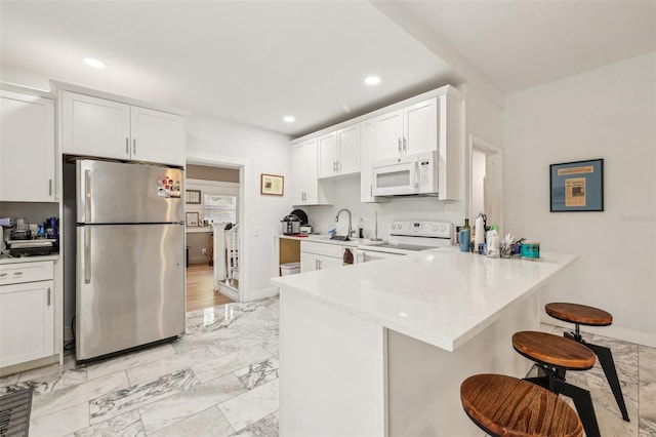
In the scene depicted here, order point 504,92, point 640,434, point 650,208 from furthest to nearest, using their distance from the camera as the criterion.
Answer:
1. point 504,92
2. point 650,208
3. point 640,434

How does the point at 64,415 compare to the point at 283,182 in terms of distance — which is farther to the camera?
the point at 283,182

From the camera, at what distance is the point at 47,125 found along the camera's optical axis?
2.47 m

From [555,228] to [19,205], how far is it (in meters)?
5.39

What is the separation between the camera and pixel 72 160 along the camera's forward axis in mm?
2465

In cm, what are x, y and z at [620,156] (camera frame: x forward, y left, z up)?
(283, -288, 61)

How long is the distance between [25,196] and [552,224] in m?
5.13

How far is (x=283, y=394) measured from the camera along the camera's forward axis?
4.66 feet

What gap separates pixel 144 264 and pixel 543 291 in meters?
4.24

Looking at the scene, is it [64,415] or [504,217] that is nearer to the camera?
[64,415]

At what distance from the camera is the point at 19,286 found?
2.26m

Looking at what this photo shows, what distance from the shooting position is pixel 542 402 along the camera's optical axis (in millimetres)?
984

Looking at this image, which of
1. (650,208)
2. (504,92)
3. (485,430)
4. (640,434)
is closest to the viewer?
(485,430)

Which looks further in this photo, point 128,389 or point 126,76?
point 126,76

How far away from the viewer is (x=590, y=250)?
3.00 metres

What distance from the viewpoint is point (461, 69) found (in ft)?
9.01

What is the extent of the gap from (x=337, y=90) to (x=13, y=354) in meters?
3.65

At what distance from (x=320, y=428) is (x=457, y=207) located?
2547mm

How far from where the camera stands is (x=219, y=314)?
365 cm

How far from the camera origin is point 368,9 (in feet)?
6.28

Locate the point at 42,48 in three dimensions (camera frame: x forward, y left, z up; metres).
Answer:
(2.35, 2.33, 1.38)

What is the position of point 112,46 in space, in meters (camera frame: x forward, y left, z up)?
(2.33, 1.74, 1.39)

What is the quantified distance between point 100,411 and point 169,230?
1479 mm
